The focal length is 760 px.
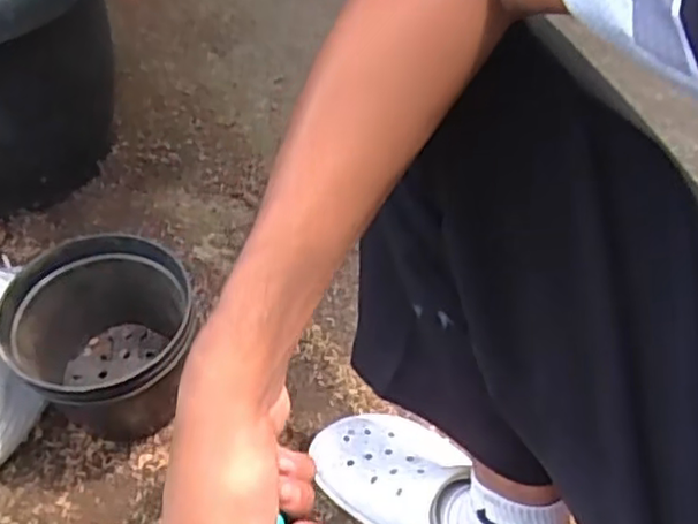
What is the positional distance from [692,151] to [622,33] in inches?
33.86

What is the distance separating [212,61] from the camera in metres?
1.16

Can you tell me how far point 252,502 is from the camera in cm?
32.4

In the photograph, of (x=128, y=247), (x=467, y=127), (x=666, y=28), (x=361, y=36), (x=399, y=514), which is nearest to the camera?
(x=666, y=28)

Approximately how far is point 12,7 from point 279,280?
0.54 meters

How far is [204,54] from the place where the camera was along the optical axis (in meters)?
1.18

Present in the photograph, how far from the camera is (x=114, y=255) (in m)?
0.77

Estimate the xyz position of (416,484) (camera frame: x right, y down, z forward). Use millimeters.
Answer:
(61, 201, 683)

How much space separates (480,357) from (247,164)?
2.081ft

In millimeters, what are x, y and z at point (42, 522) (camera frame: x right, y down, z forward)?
(-293, 249, 731)

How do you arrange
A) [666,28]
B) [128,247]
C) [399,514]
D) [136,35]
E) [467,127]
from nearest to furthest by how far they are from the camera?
[666,28]
[467,127]
[399,514]
[128,247]
[136,35]

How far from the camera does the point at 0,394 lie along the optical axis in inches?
28.35

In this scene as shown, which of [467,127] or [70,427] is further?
[70,427]

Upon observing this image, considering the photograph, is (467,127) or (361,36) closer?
(361,36)

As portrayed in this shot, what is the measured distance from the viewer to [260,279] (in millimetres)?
323

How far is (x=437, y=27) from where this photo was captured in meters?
0.36

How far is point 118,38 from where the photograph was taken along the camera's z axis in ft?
3.82

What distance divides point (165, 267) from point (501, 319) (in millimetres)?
405

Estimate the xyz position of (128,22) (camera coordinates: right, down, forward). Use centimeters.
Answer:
(-34.1, -37.0, 119.2)

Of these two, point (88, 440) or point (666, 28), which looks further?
point (88, 440)

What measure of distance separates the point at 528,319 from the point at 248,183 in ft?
2.04

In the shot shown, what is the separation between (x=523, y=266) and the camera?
453mm

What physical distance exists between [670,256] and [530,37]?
14.9 centimetres
